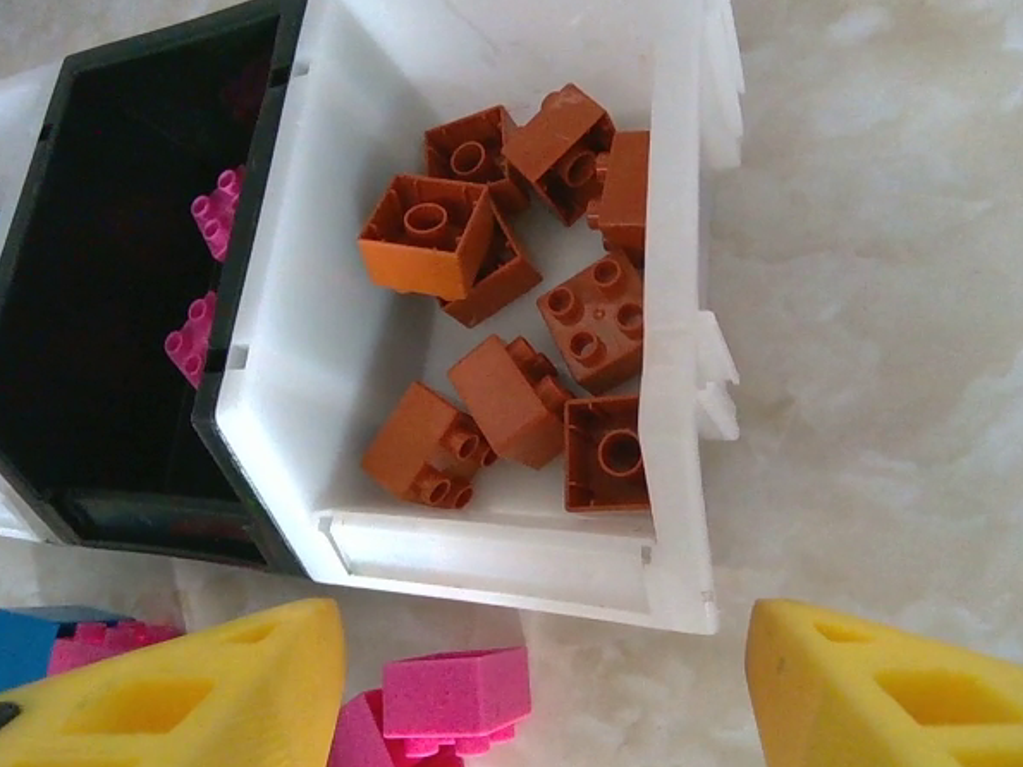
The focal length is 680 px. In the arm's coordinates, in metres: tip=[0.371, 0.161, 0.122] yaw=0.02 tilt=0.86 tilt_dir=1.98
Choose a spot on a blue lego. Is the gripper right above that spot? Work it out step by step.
Blue lego: at (30, 633)
Where the gripper would land: (673, 623)
Offset right in the picture ≈ -0.240 m
Offset up in the picture ≈ -0.004 m
Picture right, in the arm's axes = (cos(yaw), sin(yaw)) = (cos(0.02), sin(0.02)) = (1.000, 0.020)
Picture up, in the arm's axes = (-sin(yaw), cos(yaw)) = (-0.020, 1.000)
Move = offset right × picture right + offset up × picture up = -0.240 × (1.000, 0.020) + (-0.004) × (-0.020, 1.000) = (-0.240, -0.009) m
Target = tip + move = (0.371, 0.161) + (-0.240, -0.009) = (0.131, 0.152) m
Length of the move = √((-0.240)² + (-0.009)²) = 0.240 m
Lined up (within 0.02 m)? 0.240 ≥ 0.02, so no
